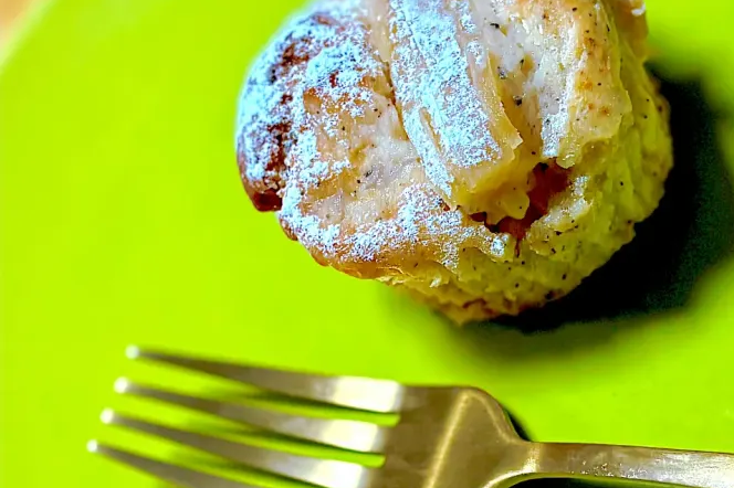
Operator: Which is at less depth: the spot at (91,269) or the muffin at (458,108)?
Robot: The muffin at (458,108)
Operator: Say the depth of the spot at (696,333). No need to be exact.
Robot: 26 centimetres
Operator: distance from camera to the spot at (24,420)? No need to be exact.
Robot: 30 centimetres
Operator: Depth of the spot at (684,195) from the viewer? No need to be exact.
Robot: 27 centimetres
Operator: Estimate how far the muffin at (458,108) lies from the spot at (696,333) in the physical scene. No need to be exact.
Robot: 5 centimetres
